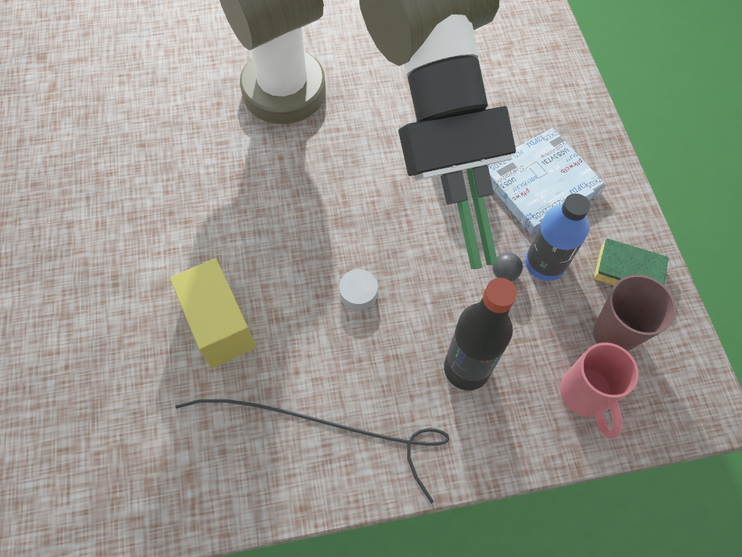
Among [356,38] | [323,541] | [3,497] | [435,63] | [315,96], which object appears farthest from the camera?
[323,541]

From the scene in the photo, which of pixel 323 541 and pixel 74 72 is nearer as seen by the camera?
pixel 74 72

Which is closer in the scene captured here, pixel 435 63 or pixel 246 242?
pixel 435 63

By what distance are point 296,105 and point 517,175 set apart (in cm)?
34.1

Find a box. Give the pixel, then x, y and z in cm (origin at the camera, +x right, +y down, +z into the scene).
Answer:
[542,178], at (24.6, -14.3, 94.3)

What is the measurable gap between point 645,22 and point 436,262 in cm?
160.5

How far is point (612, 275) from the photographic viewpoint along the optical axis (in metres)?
0.874

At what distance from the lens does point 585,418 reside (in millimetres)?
814

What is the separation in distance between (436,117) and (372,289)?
10.89 inches

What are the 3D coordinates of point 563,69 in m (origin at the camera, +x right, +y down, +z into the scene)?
(0.311, -0.338, 1.063)

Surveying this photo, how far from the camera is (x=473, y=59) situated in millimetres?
654

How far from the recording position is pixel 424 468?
2.578 feet

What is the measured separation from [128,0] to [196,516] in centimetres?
85.7

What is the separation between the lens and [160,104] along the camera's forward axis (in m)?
1.022

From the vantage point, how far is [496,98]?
1035 millimetres

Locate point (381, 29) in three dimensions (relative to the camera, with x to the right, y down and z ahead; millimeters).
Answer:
(11, -256, 676)

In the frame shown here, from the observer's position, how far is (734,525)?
142.0cm

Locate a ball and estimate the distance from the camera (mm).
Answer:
(508,266), 863 mm

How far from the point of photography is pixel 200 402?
32.06 inches
